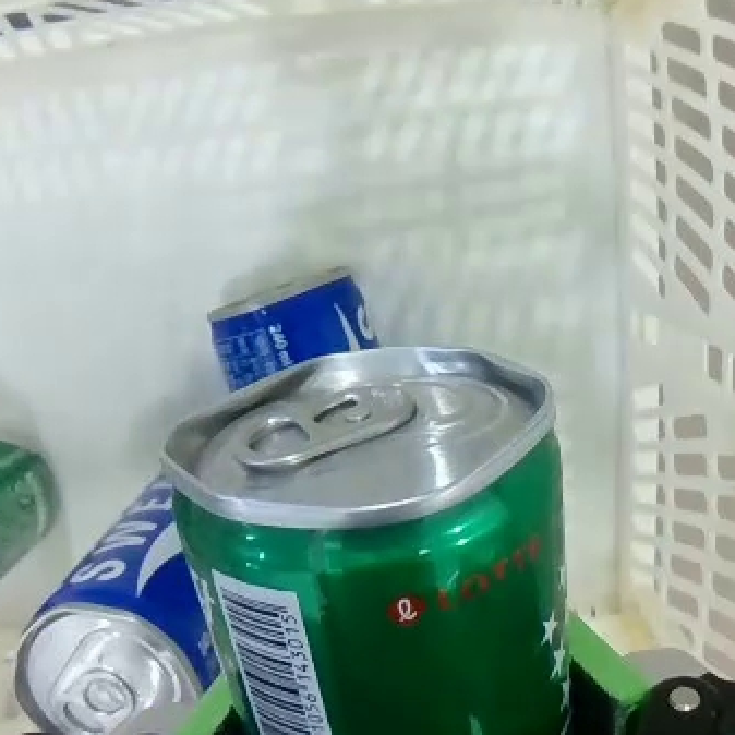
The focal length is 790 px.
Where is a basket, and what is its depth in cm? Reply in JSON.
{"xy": [688, 129], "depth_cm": 20.7}
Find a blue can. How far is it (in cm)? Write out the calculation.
Position in the image: (295, 321)
Edges: (216, 349), (362, 305)
Apparent span = sqrt((362 - 216)**2 + (349 - 305)**2) = 152 px
True span ~ 4.8 cm
Distance from the camera = focal length * true span / apparent span = 790 * 4.8 / 152 = 24.9 cm
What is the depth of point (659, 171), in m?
0.235
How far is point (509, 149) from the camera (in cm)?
27.2
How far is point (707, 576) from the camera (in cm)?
21.2
